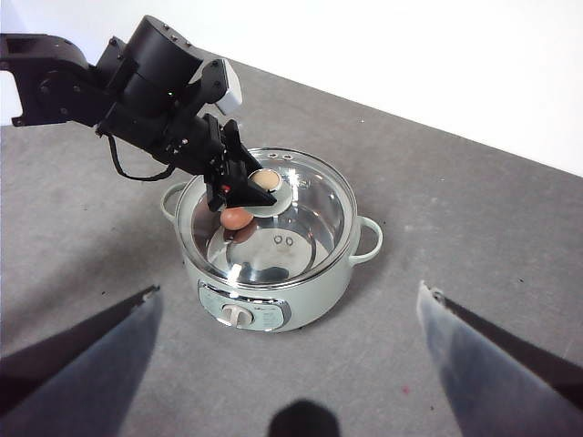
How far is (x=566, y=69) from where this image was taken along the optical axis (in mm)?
670

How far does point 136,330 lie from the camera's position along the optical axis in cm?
10.8

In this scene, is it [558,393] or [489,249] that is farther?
[489,249]

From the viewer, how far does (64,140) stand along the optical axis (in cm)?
83.0

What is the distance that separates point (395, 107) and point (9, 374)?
2.941 feet

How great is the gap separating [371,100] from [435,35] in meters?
0.200

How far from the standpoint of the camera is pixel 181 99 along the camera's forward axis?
15.13 inches

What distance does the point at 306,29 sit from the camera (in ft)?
2.851

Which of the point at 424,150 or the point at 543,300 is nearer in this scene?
the point at 543,300

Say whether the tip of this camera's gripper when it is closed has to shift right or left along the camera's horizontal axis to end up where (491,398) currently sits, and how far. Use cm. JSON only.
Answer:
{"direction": "right", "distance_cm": 4.5}

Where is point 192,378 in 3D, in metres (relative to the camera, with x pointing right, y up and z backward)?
(-0.138, -0.210, -0.537)

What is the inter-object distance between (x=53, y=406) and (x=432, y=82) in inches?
33.45

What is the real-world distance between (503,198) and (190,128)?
1.891ft

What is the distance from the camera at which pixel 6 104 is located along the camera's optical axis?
1.065 feet

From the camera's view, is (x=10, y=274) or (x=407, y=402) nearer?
(x=407, y=402)

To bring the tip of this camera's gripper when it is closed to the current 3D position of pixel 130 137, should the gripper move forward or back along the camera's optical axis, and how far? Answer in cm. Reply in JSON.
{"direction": "forward", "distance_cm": 25.1}

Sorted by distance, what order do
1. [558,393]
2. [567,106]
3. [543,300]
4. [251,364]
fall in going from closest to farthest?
[558,393] < [251,364] < [543,300] < [567,106]

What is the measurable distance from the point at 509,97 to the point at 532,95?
0.037 meters

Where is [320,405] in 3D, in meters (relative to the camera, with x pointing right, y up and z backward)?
(0.027, -0.237, -0.517)

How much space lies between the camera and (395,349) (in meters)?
0.562

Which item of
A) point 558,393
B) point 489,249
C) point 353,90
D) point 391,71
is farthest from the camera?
point 353,90

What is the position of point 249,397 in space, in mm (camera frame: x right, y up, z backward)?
(-63, -229, -523)

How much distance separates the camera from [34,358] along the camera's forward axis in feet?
0.268

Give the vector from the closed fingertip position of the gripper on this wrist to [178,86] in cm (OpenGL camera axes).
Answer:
(-10.8, 14.3, -23.5)

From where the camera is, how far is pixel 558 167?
78.5cm

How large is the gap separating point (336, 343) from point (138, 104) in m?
0.393

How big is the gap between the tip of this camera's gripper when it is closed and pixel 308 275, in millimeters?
352
